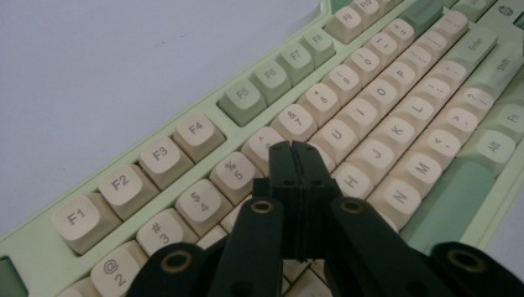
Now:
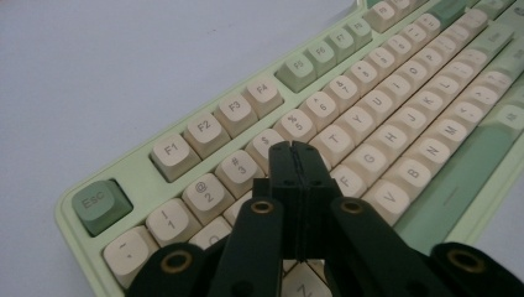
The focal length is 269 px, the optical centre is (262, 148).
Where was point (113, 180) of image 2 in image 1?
[8, 256]
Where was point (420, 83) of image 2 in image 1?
[389, 106]
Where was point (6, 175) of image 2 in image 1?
out of view
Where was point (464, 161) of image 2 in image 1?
[436, 208]
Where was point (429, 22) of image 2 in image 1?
[401, 30]
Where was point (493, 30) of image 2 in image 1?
[474, 35]
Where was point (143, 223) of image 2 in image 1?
out of view
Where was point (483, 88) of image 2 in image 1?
[462, 110]
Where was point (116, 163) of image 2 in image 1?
[15, 234]
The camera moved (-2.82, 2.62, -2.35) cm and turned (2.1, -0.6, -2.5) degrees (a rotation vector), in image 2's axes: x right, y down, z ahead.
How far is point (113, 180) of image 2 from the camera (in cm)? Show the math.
Match in image 1: (8, 256)
Lens distortion: small
Without the rotation = (8, 256) rotated by (-2.1, 0.6, 2.5) degrees = (5, 255)
Disparity in x = 5 - 113 = -108 px
Pixels from centre = 5 - 262 = -257 px
Depth = (focal length * move right - pixels from centre * move ahead) / disparity = (269 * (-2.82) - (-257) * (-2.35)) / (-108) = (-758.58 - 603.95) / (-108) = -1362.53 / (-108) = 12.6 cm
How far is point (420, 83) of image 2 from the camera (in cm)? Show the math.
Match in image 1: (389, 106)
Lens distortion: small
Without the rotation = (389, 106) rotated by (-2.1, 0.6, 2.5) degrees = (393, 121)
Disparity in y = 121 - 83 = 38 px
Pixels from centre = 121 - 148 = -27 px
Depth = (focal length * move down - pixels from centre * move ahead) / disparity = (269 * 2.62 - (-27) * (-2.35)) / 38 = (704.78 - 63.45) / 38 = 641.33 / 38 = 16.9 cm
